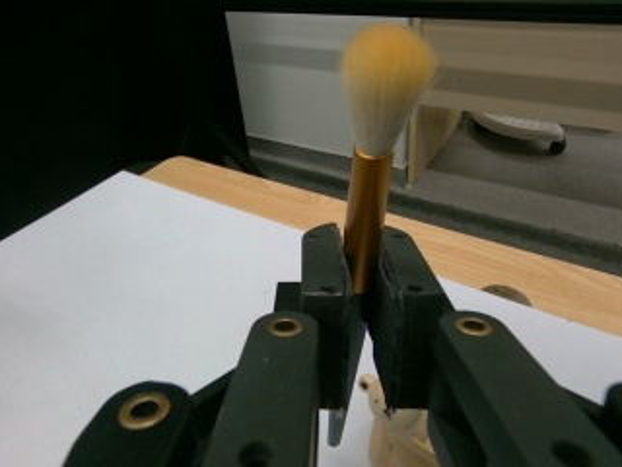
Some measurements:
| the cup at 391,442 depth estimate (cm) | 22.3 |
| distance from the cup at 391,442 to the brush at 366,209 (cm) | 18.1 |
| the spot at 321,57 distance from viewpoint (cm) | 148.4 |
